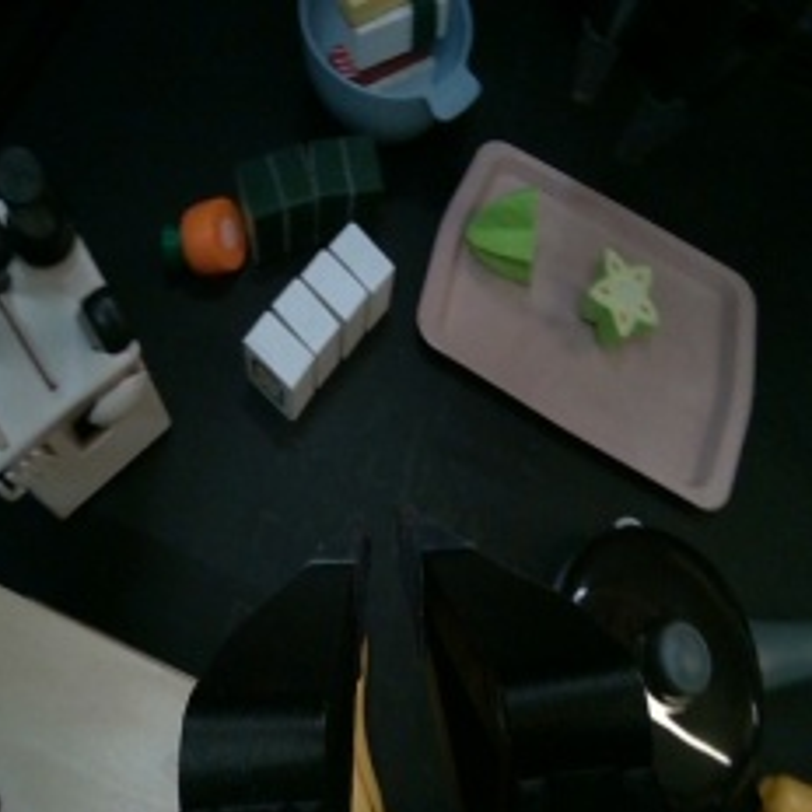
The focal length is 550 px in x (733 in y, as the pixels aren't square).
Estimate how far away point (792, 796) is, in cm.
25.9
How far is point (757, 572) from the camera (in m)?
0.327
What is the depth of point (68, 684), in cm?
18.3
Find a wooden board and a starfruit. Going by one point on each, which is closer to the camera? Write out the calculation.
Wooden board: at (64, 754), depth ≈ 17.7 cm
Starfruit: at (621, 299), depth ≈ 33.1 cm
Compare the depths: 17.7 < 33.1
Closer: wooden board
